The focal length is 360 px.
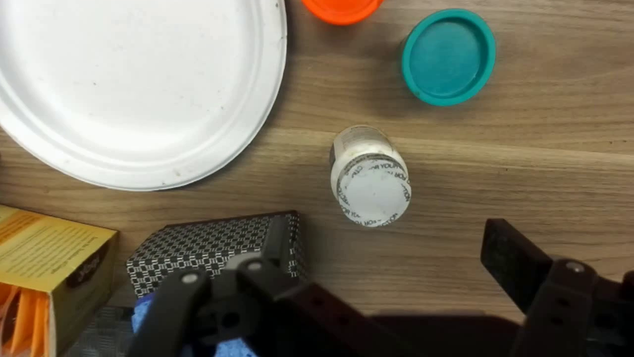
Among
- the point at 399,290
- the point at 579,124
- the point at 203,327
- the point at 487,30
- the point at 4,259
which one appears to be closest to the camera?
the point at 203,327

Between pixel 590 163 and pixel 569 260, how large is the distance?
0.200 metres

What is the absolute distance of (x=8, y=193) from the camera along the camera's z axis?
0.291 metres

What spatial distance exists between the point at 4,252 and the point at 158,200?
0.100 meters

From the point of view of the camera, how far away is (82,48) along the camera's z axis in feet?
0.826

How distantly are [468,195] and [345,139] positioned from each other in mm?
116

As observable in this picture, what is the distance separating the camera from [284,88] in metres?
0.260

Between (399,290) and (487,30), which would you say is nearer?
(487,30)

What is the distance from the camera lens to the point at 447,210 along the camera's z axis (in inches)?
11.35

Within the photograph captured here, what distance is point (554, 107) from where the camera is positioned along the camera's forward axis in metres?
0.260

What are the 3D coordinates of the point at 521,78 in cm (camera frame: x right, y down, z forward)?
(14.2, -7.1, 25.4)

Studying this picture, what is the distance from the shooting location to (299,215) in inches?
11.43

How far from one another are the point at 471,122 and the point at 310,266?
0.171 meters

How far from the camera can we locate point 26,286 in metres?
0.224

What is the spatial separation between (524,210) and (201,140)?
25.4cm

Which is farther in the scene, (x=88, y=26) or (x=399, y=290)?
(x=399, y=290)

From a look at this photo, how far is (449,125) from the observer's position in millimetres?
266

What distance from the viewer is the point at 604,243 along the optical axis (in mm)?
295

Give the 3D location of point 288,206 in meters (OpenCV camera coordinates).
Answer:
(-0.024, 0.020, 0.290)

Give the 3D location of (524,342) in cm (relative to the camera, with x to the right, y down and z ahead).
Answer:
(4.3, 3.4, 7.6)

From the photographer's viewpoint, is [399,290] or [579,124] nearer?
[579,124]

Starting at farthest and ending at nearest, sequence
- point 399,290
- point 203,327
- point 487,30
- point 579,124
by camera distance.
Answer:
point 399,290, point 579,124, point 487,30, point 203,327

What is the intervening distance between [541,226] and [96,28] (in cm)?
36.0
